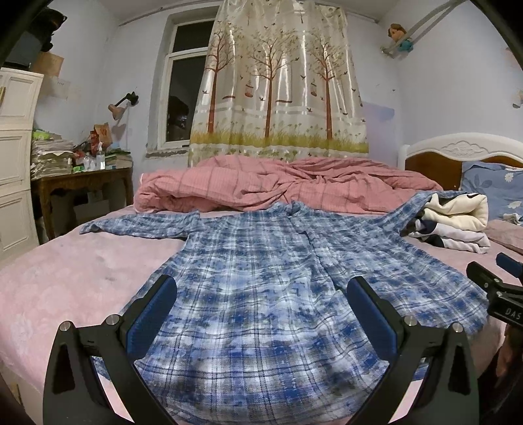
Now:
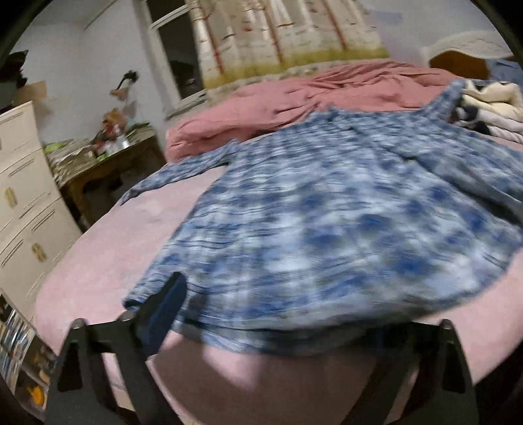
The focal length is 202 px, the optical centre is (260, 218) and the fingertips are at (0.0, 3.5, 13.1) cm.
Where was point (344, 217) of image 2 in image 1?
[258, 340]
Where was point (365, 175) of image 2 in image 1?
[291, 302]
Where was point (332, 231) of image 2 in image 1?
[245, 350]
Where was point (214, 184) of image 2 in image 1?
[166, 264]
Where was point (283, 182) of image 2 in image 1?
[224, 283]
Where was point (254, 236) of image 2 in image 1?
[188, 335]
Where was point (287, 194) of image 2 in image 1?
[223, 299]
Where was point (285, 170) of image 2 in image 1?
[229, 270]
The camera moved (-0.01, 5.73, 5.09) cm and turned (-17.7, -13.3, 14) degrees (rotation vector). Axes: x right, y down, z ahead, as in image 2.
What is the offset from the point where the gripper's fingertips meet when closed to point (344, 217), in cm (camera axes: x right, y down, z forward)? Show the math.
Same point in image 1: (258, 340)
Lens distortion: too large to triangulate
Depth ≈ 14.5 cm
Right of the camera ≈ 6.5 cm
Down from the camera ≈ 0.0 cm
Offset = (right, down, depth) − fingertips = (6.5, 0.0, 14.5) − (0.0, 3.5, 13.1) = (6.5, -3.5, 1.4) cm
If I closed now, would that point be between the fingertips? no
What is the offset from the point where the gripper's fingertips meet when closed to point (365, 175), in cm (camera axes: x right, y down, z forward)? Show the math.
Same point in image 1: (291, 302)
Lens distortion: too large to triangulate
Depth ≈ 18.8 cm
Right of the camera ≈ 11.1 cm
Down from the camera ≈ -4.5 cm
Offset = (right, down, depth) − fingertips = (11.1, -4.5, 18.8) − (0.0, 3.5, 13.1) = (11.1, -8.0, 5.7) cm
If I closed now, would that point be between the fingertips? no
